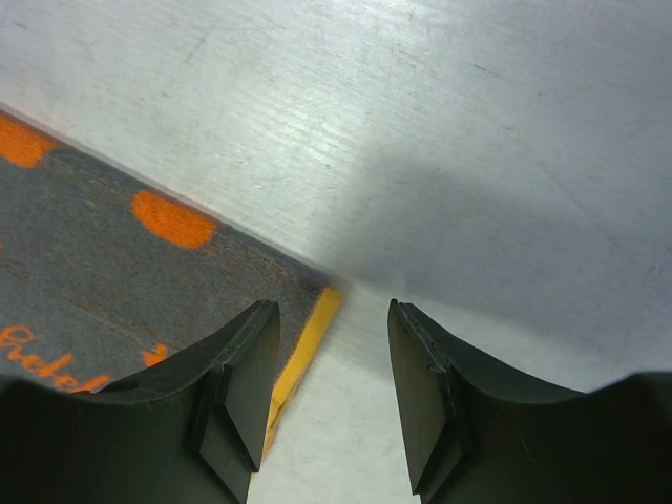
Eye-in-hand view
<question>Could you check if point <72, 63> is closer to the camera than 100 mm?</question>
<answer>No</answer>
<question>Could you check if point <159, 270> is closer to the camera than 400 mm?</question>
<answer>Yes</answer>
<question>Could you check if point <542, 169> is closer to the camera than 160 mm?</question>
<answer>Yes</answer>
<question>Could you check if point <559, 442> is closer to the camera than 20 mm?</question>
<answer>No</answer>
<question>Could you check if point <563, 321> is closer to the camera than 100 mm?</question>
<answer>No</answer>
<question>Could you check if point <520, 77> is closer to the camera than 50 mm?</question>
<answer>No</answer>
